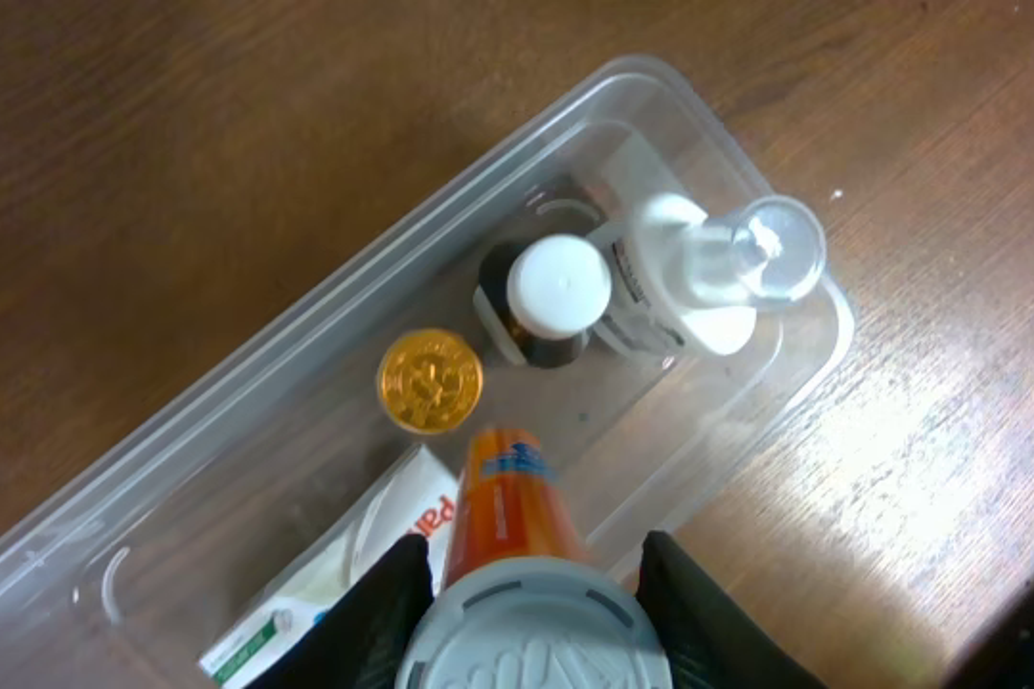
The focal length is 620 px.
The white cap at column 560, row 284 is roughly 3.0 centimetres across.
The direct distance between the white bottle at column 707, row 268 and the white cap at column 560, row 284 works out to 4.4 centimetres.
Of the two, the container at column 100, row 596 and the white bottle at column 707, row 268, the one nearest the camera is the white bottle.
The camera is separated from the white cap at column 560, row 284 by 18.5 centimetres.
